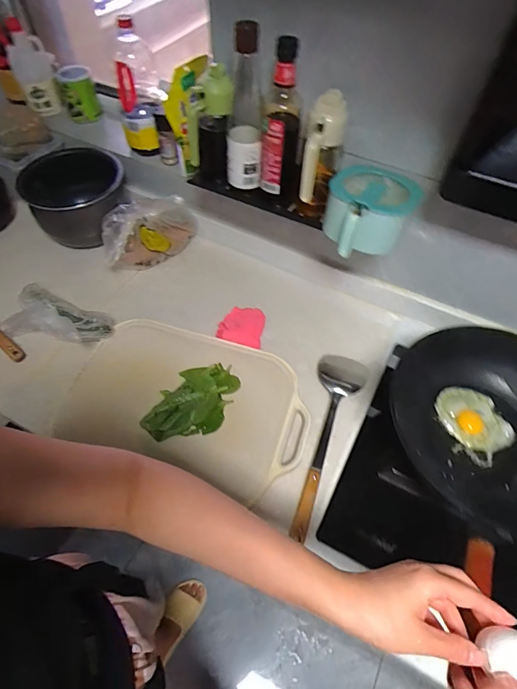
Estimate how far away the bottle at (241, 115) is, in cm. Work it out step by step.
Edge pixels: (247, 19), (243, 190)
Physical size ≈ 28.4 cm
Apparent size = √((247 - 243)² + (190 - 19)²) = 171 px
Focal length ≈ 400 px
Distance = focal length × physical size / apparent size = 400 × 28.4 / 171 = 66.4 cm
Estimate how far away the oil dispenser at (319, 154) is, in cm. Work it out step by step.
Edge pixels: (334, 89), (310, 217)
Physical size ≈ 21.9 cm
Apparent size = √((334 - 310)² + (217 - 89)²) = 130 px
Distance = focal length × physical size / apparent size = 400 × 21.9 / 130 = 67.4 cm
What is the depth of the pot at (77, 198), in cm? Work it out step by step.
Edge pixels: (15, 189), (124, 189)
Physical size ≈ 26.1 cm
Apparent size = 124 - 15 = 109 px
Distance = focal length × physical size / apparent size = 400 × 26.1 / 109 = 95.8 cm
